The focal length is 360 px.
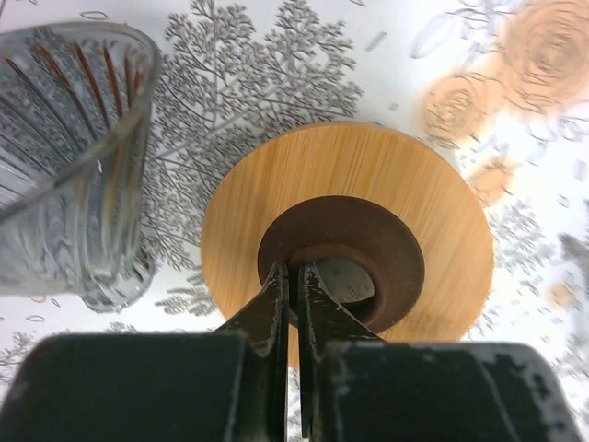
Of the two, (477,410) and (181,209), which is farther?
(181,209)

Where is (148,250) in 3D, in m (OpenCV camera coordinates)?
(-0.070, 0.013, 0.167)

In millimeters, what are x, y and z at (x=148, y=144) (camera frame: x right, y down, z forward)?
(-62, -32, 148)

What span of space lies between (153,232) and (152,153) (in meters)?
0.037

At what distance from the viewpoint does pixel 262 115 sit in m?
0.146

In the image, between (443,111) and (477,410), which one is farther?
(443,111)

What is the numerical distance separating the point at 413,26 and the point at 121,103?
11.7 centimetres

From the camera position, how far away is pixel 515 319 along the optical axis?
0.195 metres

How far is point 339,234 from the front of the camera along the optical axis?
131 mm

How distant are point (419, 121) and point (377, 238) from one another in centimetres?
5.7

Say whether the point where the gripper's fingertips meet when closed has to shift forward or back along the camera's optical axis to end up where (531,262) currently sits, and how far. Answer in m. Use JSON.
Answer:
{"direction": "forward", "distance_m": 0.032}

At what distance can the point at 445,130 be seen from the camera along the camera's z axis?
0.152m

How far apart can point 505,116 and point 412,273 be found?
8.0 cm

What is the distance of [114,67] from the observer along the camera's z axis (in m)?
0.136

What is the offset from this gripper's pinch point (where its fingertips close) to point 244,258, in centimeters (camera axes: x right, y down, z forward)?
(-2.2, -0.4, 0.6)

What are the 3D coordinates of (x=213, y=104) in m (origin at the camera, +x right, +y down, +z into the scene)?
(-0.035, -0.047, 0.143)

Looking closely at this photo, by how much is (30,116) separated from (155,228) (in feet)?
0.213

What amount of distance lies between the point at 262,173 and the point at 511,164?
111 millimetres

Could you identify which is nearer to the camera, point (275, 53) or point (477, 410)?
point (477, 410)

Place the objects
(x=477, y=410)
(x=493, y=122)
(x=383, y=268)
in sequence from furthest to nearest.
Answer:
(x=493, y=122), (x=383, y=268), (x=477, y=410)

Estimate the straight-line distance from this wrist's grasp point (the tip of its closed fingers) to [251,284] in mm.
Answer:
24

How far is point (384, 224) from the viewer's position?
130 millimetres

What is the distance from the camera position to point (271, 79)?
0.141 m

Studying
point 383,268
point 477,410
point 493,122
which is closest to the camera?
point 477,410

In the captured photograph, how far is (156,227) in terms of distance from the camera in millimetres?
163

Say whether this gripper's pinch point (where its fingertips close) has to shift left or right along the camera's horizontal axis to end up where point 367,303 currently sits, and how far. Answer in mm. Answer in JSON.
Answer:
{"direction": "right", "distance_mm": 28}

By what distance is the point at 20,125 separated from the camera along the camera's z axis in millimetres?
142
